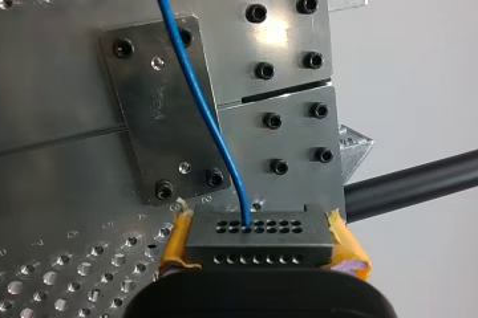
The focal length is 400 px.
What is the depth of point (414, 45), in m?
0.291
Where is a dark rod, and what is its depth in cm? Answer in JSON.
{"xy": [433, 175], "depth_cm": 32.5}
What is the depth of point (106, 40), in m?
0.200
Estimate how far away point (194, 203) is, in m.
0.243
